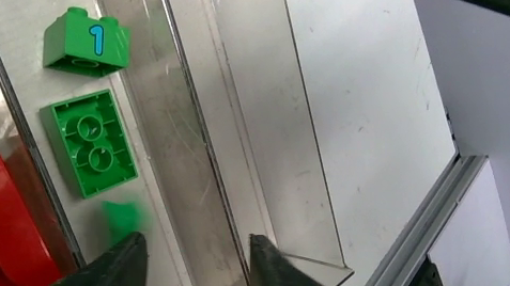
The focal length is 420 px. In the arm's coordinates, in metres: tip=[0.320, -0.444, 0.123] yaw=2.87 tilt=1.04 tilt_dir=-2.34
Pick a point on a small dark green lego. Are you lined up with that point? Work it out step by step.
Small dark green lego: pixel (83, 45)
Going straight down, the gripper lands at: (84, 222)
Error right in the image ≈ -0.014 m
Error up in the image ≈ 0.085 m
Image right, in the arm's axes = (cos(yaw), sin(yaw)) = (cos(2.87), sin(2.87)) = (-0.963, 0.268)
Image up, in the arm's axes = (-sin(yaw), cos(yaw)) = (-0.268, -0.963)
Move = error right × image right + error up × image up = -0.014 × (-0.963, 0.268) + 0.085 × (-0.268, -0.963) = (-0.009, -0.086) m
New position = tip + move = (0.320, -0.444) + (-0.009, -0.086) = (0.311, -0.530) m
Length of the move = √((-0.009)² + (-0.086)²) = 0.086 m
Lined up (within 0.02 m)? 0.086 ≥ 0.02, so no
